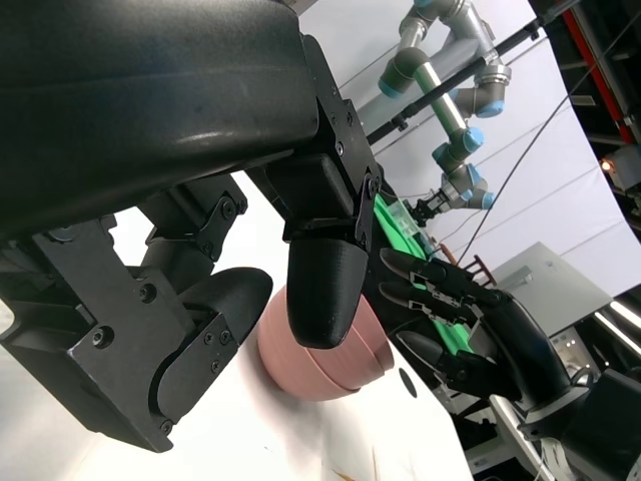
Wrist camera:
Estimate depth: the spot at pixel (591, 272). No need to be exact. It's about 236 centimeters away.
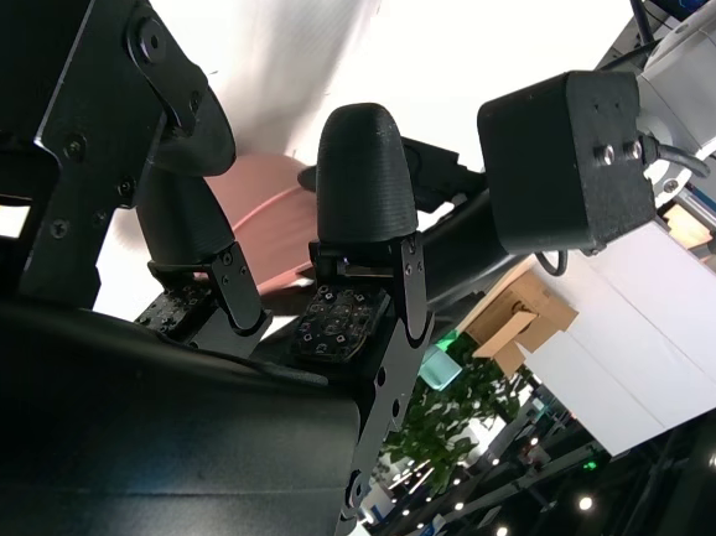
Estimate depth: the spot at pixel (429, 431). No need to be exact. It's about 391 centimeters away.
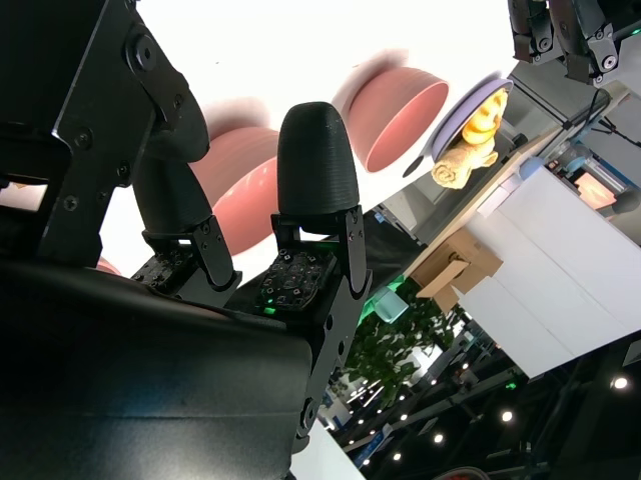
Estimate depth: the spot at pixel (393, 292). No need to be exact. It's about 116 centimeters away.
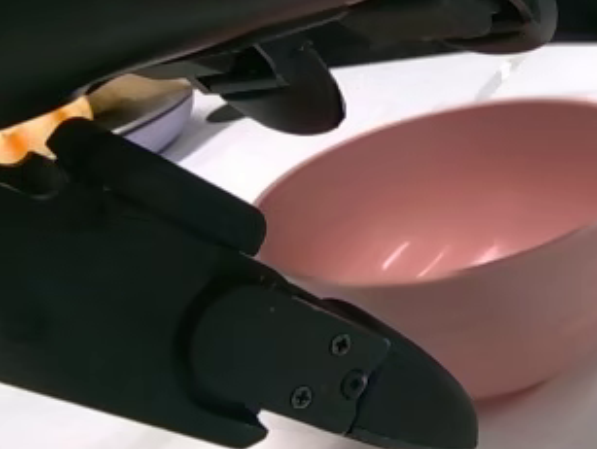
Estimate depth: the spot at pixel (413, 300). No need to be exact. It's about 16 centimeters away.
